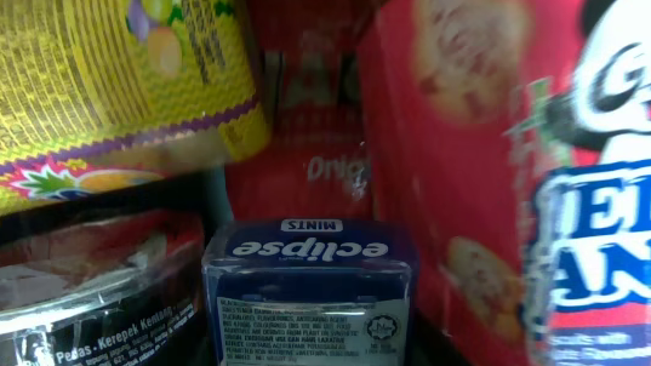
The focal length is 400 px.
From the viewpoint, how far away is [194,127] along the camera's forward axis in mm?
82

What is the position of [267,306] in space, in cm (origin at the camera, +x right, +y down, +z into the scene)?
(-1.0, 2.2, 6.8)

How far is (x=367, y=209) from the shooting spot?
109 millimetres

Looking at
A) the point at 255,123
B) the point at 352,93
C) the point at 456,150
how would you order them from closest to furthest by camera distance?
the point at 456,150, the point at 255,123, the point at 352,93

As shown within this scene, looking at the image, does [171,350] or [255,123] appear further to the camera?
[255,123]

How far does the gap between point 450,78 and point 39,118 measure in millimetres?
77

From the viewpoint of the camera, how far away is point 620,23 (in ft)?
0.19

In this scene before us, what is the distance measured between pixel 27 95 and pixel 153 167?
28 millimetres

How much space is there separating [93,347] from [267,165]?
0.211 ft

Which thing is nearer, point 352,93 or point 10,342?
point 10,342

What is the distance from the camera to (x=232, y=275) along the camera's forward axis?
0.07 m

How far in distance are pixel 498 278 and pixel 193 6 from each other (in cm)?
7.3

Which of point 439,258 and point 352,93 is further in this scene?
point 352,93

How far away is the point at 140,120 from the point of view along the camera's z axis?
7.8 cm

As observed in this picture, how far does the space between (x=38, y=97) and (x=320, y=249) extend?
0.06 metres

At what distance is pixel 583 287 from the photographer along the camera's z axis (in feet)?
0.23

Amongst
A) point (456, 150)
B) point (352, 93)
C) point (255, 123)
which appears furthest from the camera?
point (352, 93)

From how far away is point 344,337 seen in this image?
0.229 feet

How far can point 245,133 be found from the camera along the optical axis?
8.9cm

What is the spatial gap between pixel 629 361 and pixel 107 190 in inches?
4.67

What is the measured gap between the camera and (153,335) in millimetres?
91

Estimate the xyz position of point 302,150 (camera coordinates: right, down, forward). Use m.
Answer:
(-0.007, -0.009, 0.117)

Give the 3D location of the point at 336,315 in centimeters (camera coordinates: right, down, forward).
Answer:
(0.2, 2.3, 6.9)
